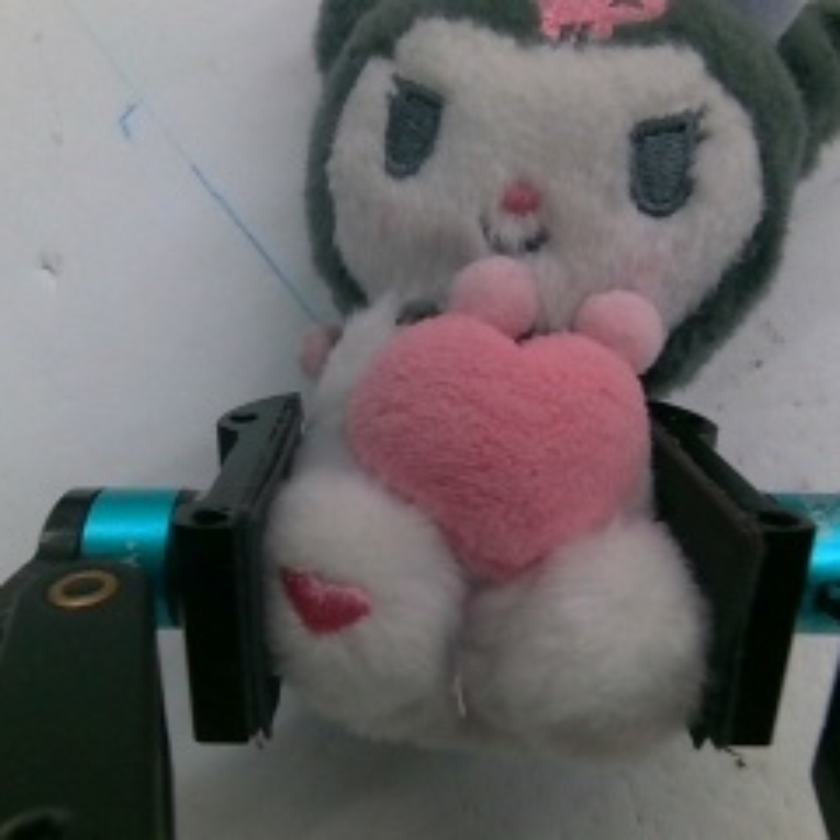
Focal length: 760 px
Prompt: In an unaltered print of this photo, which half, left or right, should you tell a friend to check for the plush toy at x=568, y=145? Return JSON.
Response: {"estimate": "right"}

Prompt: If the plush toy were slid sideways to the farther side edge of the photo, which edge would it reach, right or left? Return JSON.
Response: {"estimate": "left"}

